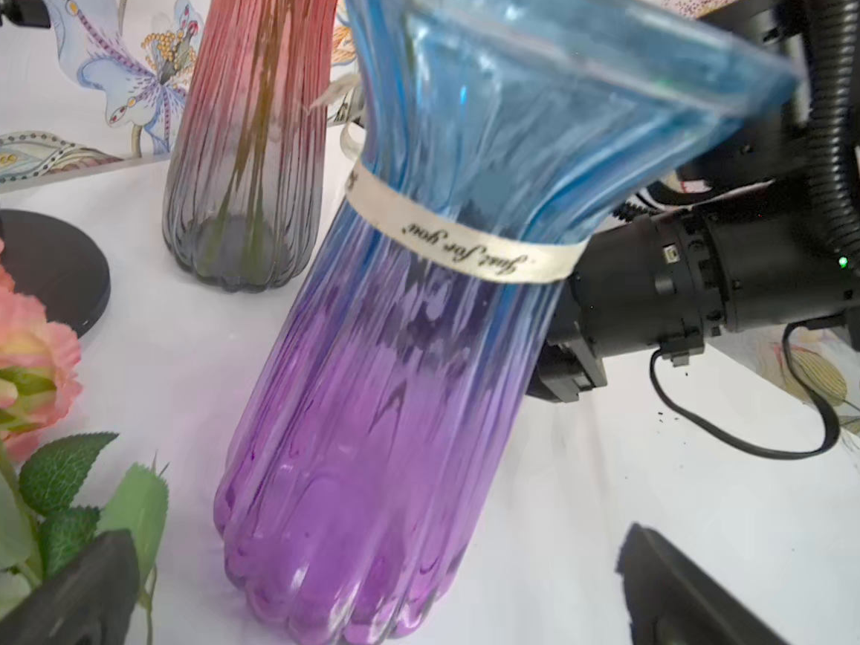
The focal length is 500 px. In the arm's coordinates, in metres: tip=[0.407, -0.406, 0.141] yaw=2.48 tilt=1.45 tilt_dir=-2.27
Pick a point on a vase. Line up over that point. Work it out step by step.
Vase: at (246, 166)
Going straight down, the gripper lands: below the picture
Gap right in the picture ~ -0.071 m
Gap up in the picture ~ 0.225 m
Picture right, in the arm's axes = (cos(yaw), sin(yaw)) = (cos(2.48), sin(2.48)) = (-0.789, 0.614)
Picture up, in the arm's axes = (-sin(yaw), cos(yaw)) = (-0.614, -0.789)
Move = gap right * picture right + gap up * picture up = -0.071 * (-0.789, 0.614) + 0.225 * (-0.614, -0.789) = (-0.082, -0.221) m
Goal = tip + move = (0.407, -0.406) + (-0.082, -0.221) = (0.325, -0.627) m
Distance to move = sqrt((-0.082)**2 + (-0.221)**2) = 0.236 m
Lined up before moving (within 0.02 m)? 0.236 >= 0.02, so no
